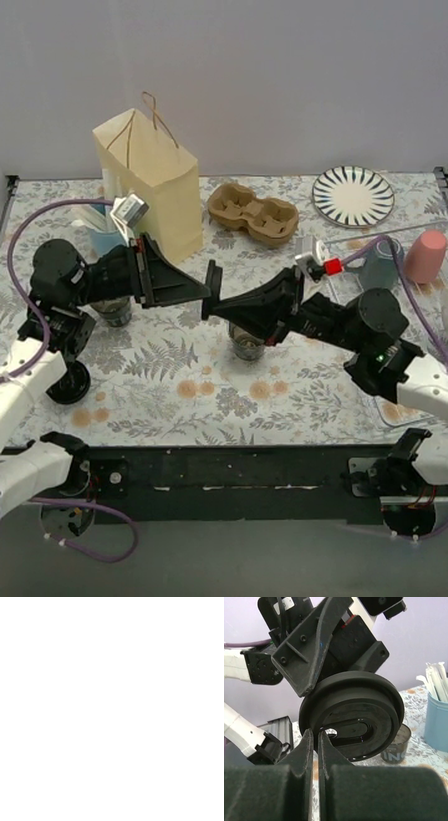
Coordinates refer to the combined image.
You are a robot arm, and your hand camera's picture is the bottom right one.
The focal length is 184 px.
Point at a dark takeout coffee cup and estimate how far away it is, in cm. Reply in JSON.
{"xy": [396, 745], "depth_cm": 43.5}
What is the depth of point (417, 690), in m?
0.759
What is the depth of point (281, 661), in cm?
17.6
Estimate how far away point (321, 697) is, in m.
0.134
